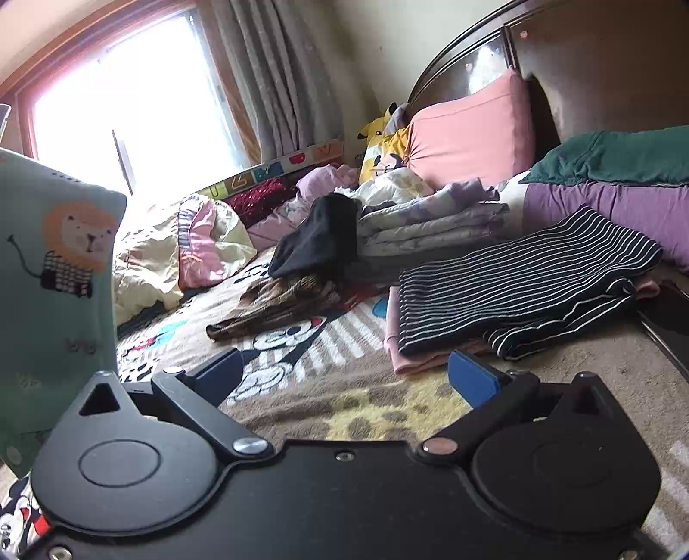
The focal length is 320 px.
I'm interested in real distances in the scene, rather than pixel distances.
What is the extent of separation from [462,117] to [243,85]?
128.3 centimetres

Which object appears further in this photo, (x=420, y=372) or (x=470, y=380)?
(x=420, y=372)

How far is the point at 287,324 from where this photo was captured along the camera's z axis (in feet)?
1.676

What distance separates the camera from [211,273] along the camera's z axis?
1.129m

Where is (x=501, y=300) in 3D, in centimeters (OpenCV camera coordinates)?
(15.3, 2.1, 29.1)

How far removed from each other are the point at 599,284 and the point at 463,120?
0.759 meters

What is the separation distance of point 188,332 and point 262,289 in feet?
0.721

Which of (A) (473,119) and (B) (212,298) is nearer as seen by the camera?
(A) (473,119)

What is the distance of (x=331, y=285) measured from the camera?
1.698 ft

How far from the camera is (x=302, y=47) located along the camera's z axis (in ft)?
4.890

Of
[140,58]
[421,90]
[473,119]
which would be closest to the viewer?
[473,119]

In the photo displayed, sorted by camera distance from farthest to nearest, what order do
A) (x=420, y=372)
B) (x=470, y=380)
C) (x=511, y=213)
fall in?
(x=511, y=213)
(x=420, y=372)
(x=470, y=380)

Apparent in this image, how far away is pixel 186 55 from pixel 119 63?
0.491 meters

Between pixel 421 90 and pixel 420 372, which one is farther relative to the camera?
pixel 421 90

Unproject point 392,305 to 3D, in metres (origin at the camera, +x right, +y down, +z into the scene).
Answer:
(0.054, 0.031, 0.377)

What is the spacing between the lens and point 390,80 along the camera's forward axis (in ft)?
4.698

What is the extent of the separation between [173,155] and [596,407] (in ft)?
6.663

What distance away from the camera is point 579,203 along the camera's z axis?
37.0cm

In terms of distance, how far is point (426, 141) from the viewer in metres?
0.993

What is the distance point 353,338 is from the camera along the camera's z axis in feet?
1.321

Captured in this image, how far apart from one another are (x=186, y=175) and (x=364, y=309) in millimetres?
1623

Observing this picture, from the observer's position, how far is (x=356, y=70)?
1.653 meters

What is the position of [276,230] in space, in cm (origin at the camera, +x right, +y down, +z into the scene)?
(-30.9, -21.4, 139.2)
